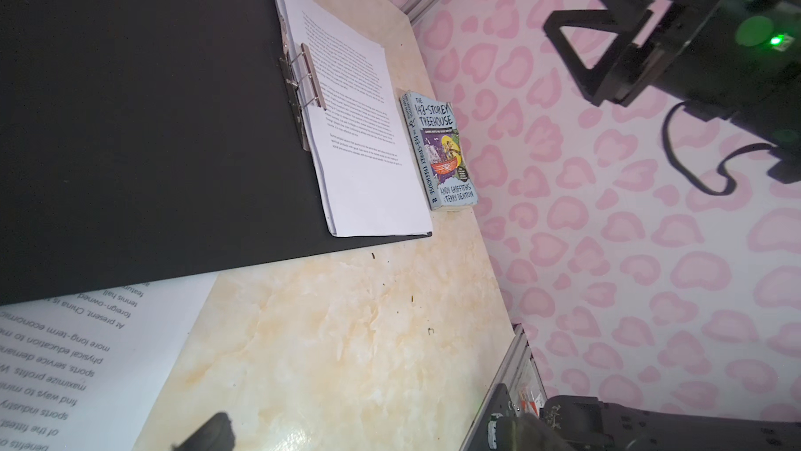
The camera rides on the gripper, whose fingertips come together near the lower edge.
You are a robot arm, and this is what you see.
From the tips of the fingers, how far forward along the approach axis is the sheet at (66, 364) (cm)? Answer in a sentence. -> Along the gripper's pointing direction, the sheet at (66, 364) lies ahead of the fingertips by 5.1 centimeters.
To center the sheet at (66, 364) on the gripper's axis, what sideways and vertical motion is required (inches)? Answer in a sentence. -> In the tool frame, pointing the fingers straight at the sheet at (66, 364) calls for a shift of 5.9 inches left and 0.9 inches down.
